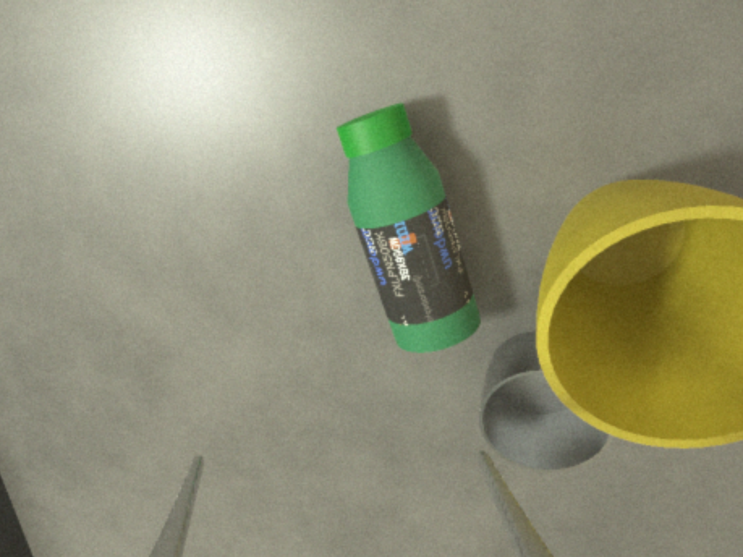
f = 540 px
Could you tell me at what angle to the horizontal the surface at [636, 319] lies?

around 77°

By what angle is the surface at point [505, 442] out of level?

around 87°

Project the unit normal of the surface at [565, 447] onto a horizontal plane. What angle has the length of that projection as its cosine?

around 4°

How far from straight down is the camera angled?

around 27°

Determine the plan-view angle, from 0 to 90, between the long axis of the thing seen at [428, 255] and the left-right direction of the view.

around 71°

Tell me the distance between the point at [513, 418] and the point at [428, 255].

around 0.114 metres

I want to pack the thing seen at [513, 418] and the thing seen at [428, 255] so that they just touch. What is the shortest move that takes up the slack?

around 0.022 metres

